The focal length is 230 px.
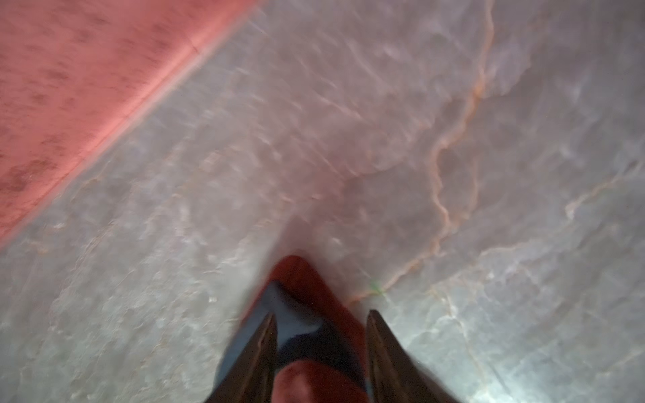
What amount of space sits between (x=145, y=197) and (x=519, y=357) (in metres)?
0.244

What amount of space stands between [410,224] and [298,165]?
72 mm

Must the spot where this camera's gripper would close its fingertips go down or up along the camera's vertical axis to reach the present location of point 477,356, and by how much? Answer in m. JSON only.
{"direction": "down", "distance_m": 0.023}

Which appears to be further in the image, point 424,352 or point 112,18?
point 112,18

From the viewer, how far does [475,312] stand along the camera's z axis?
0.111 meters

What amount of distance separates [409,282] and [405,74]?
10.7 centimetres

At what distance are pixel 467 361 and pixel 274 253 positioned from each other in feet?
0.369

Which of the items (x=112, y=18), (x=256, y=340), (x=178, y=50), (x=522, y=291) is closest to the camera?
(x=256, y=340)

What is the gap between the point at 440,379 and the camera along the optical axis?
11.3 centimetres

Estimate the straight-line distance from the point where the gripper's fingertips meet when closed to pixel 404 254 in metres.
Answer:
0.058

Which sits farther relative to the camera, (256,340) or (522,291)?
(522,291)

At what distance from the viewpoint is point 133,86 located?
6.90 inches

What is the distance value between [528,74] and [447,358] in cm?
13.9

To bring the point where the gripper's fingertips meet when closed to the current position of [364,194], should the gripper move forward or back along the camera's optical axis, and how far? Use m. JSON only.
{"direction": "forward", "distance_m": 0.034}

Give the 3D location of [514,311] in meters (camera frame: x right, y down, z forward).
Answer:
(0.093, 0.051, 0.107)

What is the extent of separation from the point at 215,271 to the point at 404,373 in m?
0.127

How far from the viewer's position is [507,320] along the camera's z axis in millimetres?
107

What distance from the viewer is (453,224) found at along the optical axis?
11.6cm

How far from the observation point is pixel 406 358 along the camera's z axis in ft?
0.224

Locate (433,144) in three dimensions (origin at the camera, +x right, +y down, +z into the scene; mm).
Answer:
(62, -26, 121)

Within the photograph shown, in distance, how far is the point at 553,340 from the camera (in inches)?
4.04

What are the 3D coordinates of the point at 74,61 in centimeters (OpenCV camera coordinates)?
(-15.7, -8.1, 14.5)

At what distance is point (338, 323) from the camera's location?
127 mm

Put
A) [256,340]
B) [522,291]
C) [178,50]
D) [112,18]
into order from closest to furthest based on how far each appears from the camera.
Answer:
[256,340] < [522,291] < [112,18] < [178,50]

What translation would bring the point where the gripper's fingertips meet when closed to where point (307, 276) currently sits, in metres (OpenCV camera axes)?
(-0.005, -0.006, 0.039)

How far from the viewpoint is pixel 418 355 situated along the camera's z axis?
0.116m
